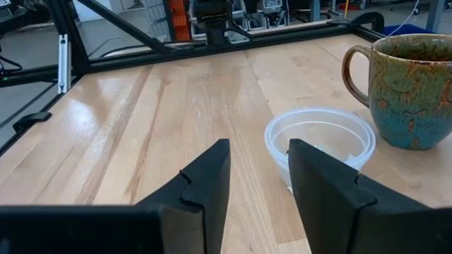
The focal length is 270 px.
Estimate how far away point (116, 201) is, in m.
0.29
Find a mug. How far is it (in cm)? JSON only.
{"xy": [427, 66], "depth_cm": 24.5}
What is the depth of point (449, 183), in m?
0.26
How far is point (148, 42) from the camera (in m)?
0.74
